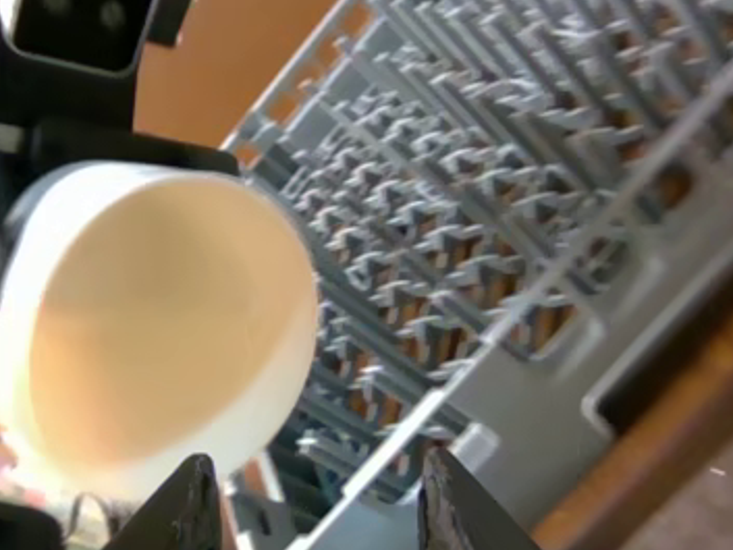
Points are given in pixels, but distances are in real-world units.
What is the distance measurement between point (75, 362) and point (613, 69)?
0.356m

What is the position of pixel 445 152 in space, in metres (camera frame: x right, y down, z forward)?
(0.065, -0.103, 0.571)

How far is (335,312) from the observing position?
51.2 cm

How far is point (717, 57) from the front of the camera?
39.7cm

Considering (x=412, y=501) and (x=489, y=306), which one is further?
(x=489, y=306)

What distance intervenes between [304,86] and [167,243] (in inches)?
22.50

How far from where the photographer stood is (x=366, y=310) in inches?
19.26

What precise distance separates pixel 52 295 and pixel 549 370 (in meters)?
0.237

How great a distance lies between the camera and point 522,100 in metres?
0.520

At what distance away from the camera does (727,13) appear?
1.325 ft

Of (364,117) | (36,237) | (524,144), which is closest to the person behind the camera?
(36,237)

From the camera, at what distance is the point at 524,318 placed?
1.001 ft

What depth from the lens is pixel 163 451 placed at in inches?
6.43

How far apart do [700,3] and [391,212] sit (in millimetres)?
268

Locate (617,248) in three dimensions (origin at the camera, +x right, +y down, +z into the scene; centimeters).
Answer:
(10.9, -1.2, 30.4)

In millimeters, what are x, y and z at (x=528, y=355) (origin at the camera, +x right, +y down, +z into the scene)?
(72, 36, 310)

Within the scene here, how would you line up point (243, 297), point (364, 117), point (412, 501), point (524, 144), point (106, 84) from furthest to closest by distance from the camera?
point (364, 117) → point (524, 144) → point (412, 501) → point (106, 84) → point (243, 297)

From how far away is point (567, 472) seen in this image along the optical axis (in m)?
0.344

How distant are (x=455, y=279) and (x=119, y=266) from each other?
1.134 feet

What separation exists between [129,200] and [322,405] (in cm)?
34.6

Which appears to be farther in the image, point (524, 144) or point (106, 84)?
point (524, 144)

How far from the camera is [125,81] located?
223mm

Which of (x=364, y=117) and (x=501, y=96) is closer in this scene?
(x=501, y=96)
